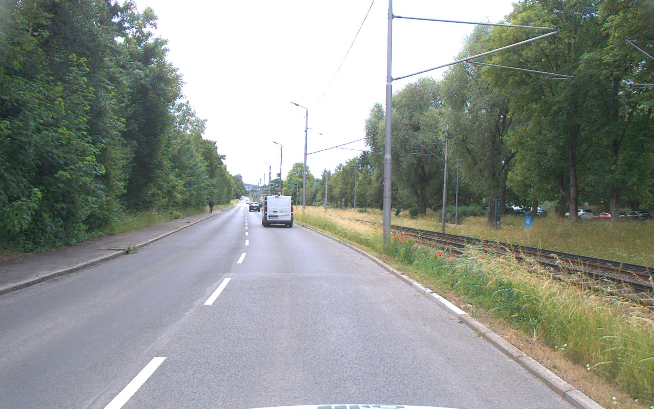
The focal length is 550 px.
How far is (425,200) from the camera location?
73.3 m

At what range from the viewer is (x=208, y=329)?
268 inches

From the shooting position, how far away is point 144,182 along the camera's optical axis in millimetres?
33462

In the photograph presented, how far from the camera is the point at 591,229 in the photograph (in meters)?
31.4

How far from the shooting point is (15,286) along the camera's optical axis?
961 centimetres

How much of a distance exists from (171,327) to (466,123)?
46682mm

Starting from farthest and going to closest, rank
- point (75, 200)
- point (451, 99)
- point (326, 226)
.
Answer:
point (451, 99) → point (326, 226) → point (75, 200)

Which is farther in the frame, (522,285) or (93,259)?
(93,259)

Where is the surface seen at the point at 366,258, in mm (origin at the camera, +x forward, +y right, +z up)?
(15684, 972, -1555)

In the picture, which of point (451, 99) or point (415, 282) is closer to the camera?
point (415, 282)

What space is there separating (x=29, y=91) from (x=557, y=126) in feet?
94.3

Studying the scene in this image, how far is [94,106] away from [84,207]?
160 inches

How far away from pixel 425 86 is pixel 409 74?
178 feet

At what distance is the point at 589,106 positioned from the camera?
2950 cm

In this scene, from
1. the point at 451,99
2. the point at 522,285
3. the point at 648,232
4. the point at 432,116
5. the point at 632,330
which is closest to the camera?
the point at 632,330

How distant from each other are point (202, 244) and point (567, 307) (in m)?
16.3

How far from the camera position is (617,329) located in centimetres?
508

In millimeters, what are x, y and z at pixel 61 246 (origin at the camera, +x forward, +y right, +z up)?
(16512, -8121, -1303)

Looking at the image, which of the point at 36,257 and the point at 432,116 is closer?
the point at 36,257

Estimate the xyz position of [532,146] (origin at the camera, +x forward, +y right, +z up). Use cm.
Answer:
(3572, 1300, 336)

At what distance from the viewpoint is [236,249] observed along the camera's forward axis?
18.1m

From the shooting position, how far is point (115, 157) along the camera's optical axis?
22.7 meters

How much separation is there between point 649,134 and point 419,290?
26.0m
